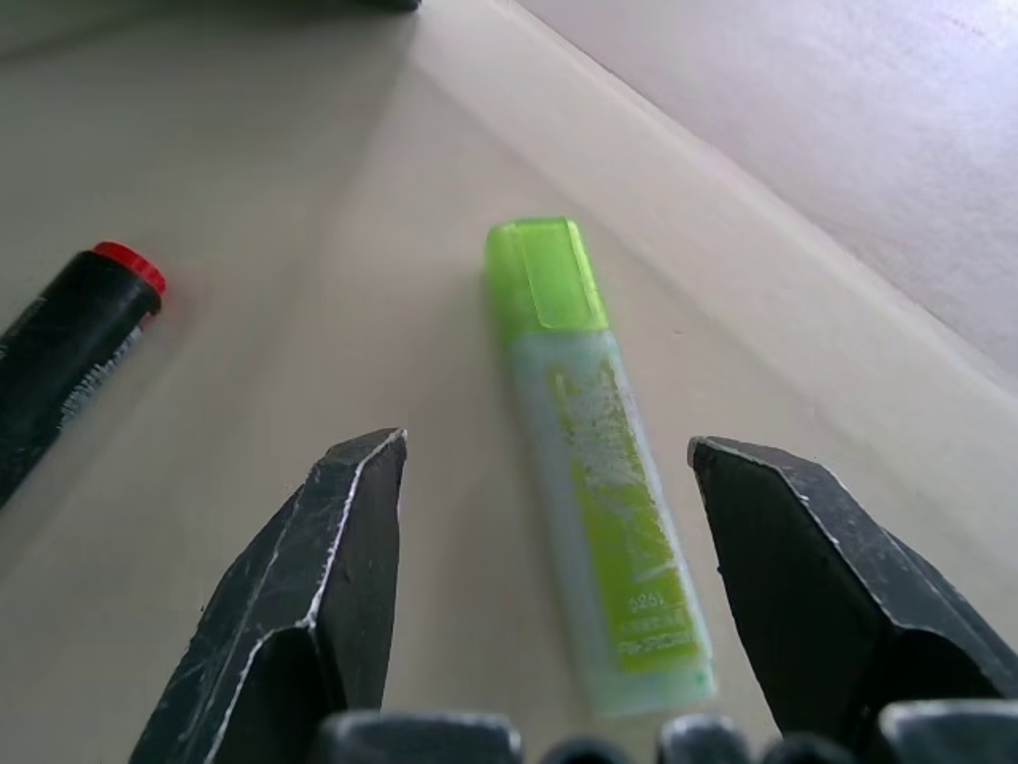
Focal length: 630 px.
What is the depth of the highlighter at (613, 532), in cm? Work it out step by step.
Real size ≈ 10.5 cm
Edge pixels: (539, 218), (655, 710)
Apparent size = √((655 − 539)² + (710 − 218)²) = 505 px
Distance from the camera = focal length × real size / apparent size = 630 × 10.5 / 505 = 13.1 cm
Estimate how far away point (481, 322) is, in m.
0.150
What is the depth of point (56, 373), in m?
0.118
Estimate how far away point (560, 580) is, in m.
0.120
